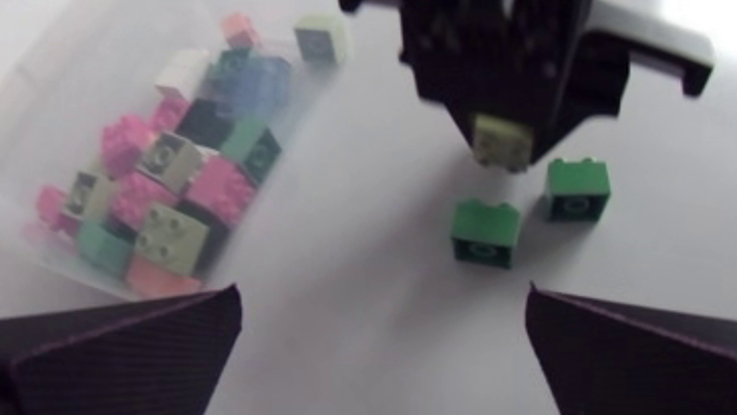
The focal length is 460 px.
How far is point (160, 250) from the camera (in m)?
0.214
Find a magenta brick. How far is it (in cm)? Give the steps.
Position in the image: (220, 192)
Edge pixels: (210, 211), (237, 166)
Size in pixels = sqrt((237 - 210)^2 + (211 - 166)^2) = 52 px
True size: about 3.0 cm
Depth = focal length * true size / size in pixels = 460 * 3.0 / 52 = 26.5 cm
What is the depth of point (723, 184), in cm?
22.1
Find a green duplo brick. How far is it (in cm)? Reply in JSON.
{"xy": [576, 194], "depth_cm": 20.9}
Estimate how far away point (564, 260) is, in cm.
22.3
